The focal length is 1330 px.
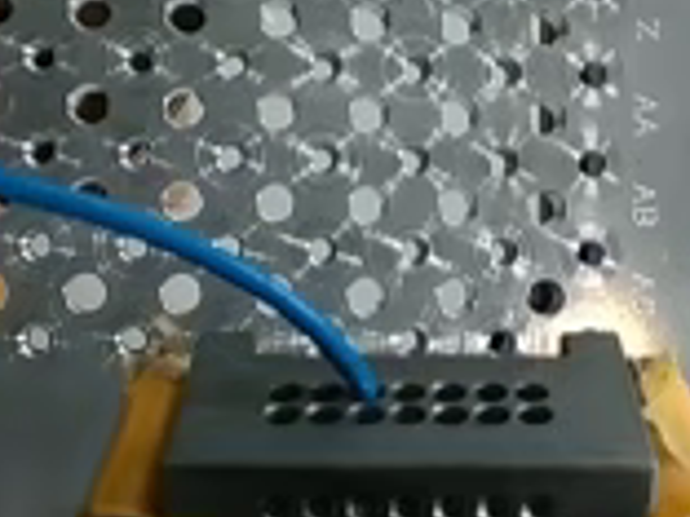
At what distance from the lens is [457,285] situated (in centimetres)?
29.2

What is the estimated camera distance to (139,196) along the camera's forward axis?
11.18 inches

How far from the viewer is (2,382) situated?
0.922ft

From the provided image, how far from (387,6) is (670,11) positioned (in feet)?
0.211

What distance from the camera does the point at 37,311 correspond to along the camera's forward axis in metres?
0.282

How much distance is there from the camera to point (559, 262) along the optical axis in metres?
0.294

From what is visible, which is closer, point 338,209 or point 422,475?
point 422,475

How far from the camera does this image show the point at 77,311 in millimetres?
282

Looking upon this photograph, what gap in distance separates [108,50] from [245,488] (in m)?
0.190

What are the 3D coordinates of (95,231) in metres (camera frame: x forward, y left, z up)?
(0.283, 0.053, 0.006)

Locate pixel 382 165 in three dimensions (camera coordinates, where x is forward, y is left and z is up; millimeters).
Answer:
(289, -8, 20)

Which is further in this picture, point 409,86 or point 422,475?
point 409,86

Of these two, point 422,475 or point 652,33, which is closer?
point 422,475

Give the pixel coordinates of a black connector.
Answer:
(413,439)

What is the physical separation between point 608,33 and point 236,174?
89 mm

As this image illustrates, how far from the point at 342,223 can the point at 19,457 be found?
0.084 m

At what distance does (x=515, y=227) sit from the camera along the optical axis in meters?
0.293

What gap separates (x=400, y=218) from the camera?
0.950ft
